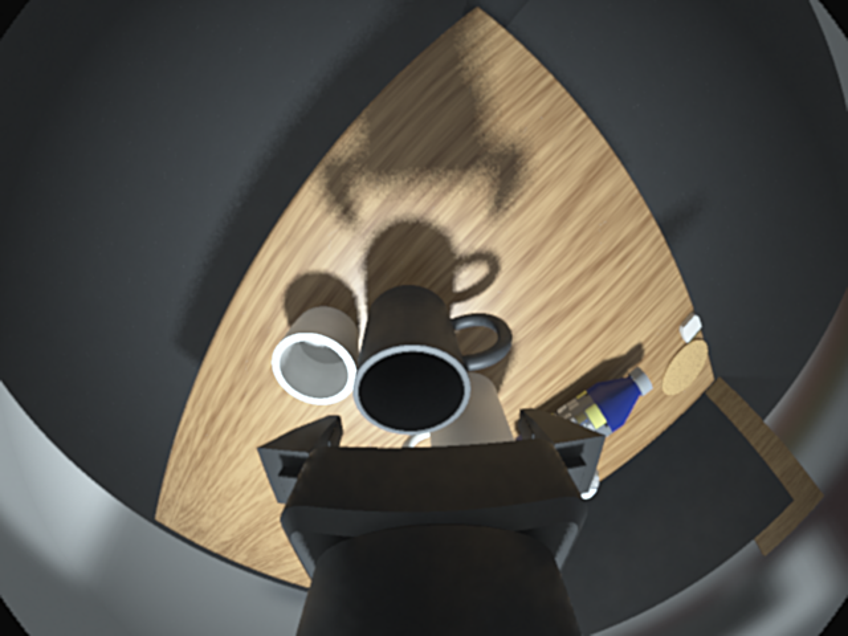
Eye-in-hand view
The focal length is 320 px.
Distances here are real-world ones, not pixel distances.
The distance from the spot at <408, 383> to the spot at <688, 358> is 35.3 centimetres.
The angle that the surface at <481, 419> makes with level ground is 90°.
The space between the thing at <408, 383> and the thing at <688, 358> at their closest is 26.2 centimetres.
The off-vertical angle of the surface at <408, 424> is 1°.
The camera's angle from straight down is 27°.
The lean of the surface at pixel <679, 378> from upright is 90°.
